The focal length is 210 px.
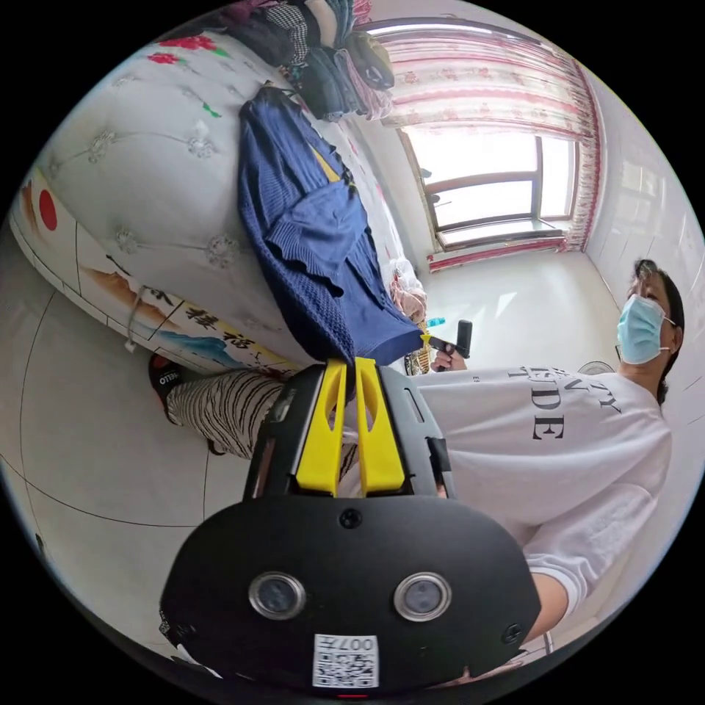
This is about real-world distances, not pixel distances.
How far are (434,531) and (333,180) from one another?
59.5cm

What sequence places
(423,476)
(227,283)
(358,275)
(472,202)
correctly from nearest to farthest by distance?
(423,476), (227,283), (358,275), (472,202)

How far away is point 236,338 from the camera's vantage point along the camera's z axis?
27.7 cm

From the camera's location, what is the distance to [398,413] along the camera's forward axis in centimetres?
8.5

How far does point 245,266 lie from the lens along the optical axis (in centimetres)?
16.8

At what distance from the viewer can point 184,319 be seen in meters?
0.241

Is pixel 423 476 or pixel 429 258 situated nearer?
pixel 423 476

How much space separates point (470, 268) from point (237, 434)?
2547 millimetres

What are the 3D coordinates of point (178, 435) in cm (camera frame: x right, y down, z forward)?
(-67.8, 29.4, 57.7)

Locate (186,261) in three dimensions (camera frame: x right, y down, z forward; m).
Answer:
(-0.157, -0.090, 0.139)

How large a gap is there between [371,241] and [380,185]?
54.59 inches

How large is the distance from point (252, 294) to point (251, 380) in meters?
0.243

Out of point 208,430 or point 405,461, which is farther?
point 208,430

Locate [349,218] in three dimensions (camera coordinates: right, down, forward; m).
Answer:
(-0.014, -0.320, 0.409)

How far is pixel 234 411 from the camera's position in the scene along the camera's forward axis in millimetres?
361

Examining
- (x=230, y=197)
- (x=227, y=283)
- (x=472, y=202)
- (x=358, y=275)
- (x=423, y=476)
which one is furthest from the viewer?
(x=472, y=202)

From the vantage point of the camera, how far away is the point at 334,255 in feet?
0.976

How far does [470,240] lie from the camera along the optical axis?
1.607 m

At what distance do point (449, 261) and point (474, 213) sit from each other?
69.2 centimetres

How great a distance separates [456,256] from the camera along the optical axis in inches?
74.01

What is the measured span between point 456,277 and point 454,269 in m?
0.116

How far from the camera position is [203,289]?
0.179 meters

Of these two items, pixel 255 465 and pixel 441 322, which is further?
pixel 441 322
